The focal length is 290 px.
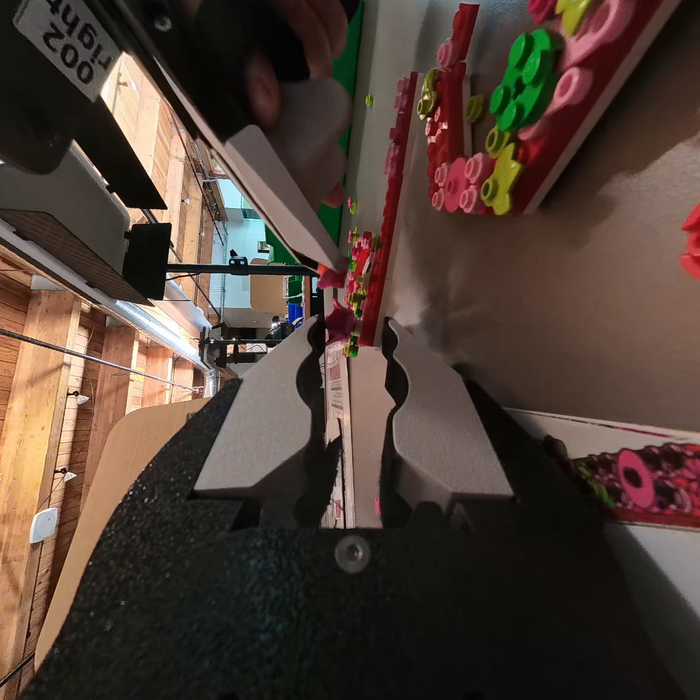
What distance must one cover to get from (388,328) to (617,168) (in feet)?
0.253

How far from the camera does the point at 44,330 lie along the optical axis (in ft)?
9.546

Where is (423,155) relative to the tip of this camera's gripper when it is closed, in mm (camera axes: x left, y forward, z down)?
(-38, 0, -86)

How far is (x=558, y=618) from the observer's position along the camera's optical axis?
0.043 meters

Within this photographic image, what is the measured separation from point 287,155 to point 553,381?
0.420 ft

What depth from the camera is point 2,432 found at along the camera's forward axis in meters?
2.648

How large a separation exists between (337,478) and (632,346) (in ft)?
1.329

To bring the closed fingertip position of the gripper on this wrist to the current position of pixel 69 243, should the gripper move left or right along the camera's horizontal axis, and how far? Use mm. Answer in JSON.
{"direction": "left", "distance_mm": 349}

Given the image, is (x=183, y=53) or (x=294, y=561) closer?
(x=294, y=561)

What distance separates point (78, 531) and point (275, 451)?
56.1 centimetres

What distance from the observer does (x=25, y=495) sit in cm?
258.8

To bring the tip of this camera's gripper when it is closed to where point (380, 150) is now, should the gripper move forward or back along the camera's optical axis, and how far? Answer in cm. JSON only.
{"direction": "forward", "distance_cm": 7.6}

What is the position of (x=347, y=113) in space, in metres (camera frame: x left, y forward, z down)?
(0.001, 0.125, -0.101)

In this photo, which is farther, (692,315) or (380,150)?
(380,150)

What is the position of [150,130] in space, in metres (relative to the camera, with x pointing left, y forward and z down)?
(3.313, 4.866, -3.640)

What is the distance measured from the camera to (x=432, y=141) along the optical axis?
0.119 metres

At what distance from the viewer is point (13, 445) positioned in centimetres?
264.5

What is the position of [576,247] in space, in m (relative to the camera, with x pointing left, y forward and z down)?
(-0.055, 0.071, -0.025)

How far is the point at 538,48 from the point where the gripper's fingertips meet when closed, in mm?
111

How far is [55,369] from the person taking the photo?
285.8 cm

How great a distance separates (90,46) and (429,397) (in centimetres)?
22.2

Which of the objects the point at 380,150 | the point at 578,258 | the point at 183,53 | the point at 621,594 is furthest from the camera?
the point at 380,150

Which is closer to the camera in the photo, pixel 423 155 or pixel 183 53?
pixel 183 53

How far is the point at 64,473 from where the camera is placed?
10.684 ft

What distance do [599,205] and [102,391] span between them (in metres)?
5.181

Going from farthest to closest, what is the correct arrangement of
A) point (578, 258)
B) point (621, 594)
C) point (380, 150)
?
1. point (380, 150)
2. point (578, 258)
3. point (621, 594)

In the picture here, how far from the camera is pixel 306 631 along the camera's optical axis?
4.1cm
